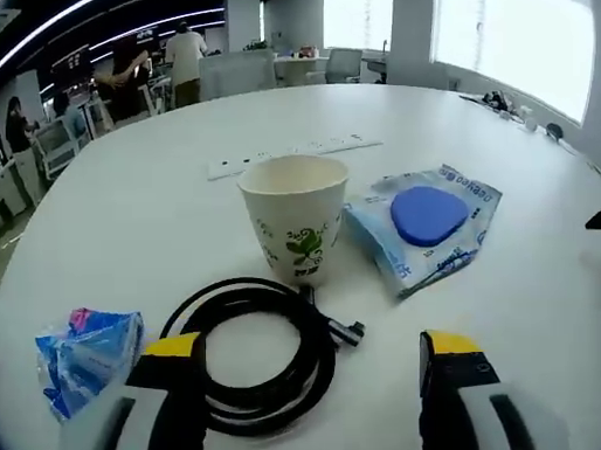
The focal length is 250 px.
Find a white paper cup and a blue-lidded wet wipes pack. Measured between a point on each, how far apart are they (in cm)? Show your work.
White paper cup: at (294, 194), depth ~ 13.0 cm
Blue-lidded wet wipes pack: at (407, 265), depth ~ 19.1 cm
Difference across the image ~ 10.0 cm
Depth difference = 19.1 - 13.0 = 6.1 cm
Total distance = sqrt(difference across the image**2 + depth difference**2) = sqrt(10.0**2 + 6.1**2) = 11.7 cm
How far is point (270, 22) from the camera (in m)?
4.16
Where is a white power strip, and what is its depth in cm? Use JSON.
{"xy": [228, 166], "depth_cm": 33.5}
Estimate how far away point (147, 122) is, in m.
0.61
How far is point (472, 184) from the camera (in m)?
0.27
